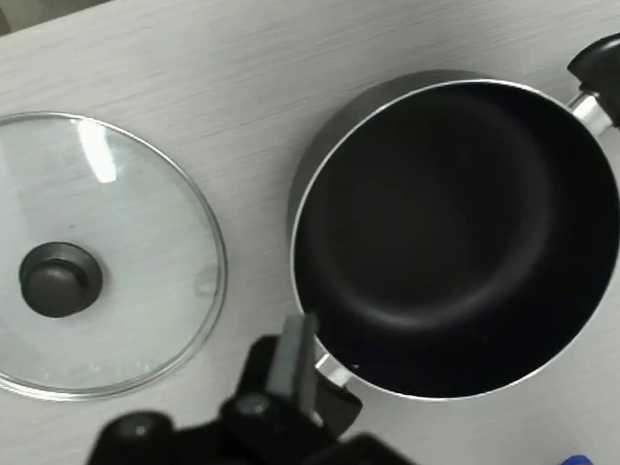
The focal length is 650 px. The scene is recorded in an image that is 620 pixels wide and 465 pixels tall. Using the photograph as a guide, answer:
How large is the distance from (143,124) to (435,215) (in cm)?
24.4

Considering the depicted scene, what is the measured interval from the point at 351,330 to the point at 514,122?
0.689ft

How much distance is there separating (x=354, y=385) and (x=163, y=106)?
29.5 centimetres

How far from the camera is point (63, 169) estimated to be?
527mm

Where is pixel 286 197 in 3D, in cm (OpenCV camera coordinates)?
(-1.8, -2.9, 54.4)

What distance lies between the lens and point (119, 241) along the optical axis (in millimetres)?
549

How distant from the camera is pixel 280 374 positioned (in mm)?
127

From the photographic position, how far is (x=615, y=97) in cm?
39.8

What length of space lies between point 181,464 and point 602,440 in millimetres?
633

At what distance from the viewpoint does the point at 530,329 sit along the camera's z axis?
1.635ft

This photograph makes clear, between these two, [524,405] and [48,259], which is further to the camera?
[524,405]

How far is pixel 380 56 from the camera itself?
1.668 ft

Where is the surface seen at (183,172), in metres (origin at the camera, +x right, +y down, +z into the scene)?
(-0.099, -0.047, 0.531)

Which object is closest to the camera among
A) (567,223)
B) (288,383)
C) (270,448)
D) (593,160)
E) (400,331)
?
(270,448)

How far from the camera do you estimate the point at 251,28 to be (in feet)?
1.636

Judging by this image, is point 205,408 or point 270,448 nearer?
point 270,448

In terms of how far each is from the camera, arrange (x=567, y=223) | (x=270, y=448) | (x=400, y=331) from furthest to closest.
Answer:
(x=400, y=331), (x=567, y=223), (x=270, y=448)

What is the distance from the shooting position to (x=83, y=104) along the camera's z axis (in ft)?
1.685

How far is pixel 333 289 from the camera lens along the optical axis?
1.790 ft

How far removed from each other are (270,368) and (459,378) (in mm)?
391

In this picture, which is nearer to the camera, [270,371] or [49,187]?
[270,371]

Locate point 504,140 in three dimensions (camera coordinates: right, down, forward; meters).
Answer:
(0.153, -0.073, 0.506)

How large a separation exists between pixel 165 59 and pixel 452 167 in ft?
0.776
